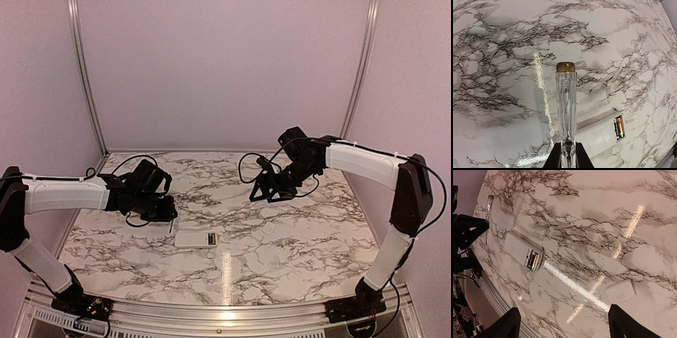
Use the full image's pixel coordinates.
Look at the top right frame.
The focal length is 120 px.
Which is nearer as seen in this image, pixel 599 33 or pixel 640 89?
pixel 599 33

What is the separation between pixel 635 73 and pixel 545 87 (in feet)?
0.65

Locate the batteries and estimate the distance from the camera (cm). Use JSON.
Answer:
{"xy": [619, 126], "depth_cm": 19.3}

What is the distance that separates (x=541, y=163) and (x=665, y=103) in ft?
1.22

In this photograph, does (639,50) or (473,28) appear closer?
(473,28)

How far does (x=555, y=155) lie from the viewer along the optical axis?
7.1 centimetres

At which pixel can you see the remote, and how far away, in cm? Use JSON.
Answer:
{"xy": [600, 134], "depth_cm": 17.4}

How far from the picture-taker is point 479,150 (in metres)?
0.13

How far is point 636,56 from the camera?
0.812 ft

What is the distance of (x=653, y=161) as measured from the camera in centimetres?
24.4

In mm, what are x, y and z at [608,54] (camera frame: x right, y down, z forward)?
(82, -64, 218)

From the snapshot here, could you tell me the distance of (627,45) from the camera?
0.791 ft

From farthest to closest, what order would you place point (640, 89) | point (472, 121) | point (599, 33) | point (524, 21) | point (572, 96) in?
point (640, 89) > point (599, 33) > point (524, 21) > point (472, 121) > point (572, 96)

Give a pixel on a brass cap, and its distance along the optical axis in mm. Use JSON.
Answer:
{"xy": [566, 67], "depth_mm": 76}

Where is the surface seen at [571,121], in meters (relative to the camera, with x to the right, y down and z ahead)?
(0.003, 0.025, 0.082)

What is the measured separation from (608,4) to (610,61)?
0.548 ft

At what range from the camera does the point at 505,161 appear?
0.460 ft

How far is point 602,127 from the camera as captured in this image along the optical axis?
0.18 meters

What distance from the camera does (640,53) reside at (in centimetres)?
25.5

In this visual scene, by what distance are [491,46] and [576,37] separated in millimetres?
148
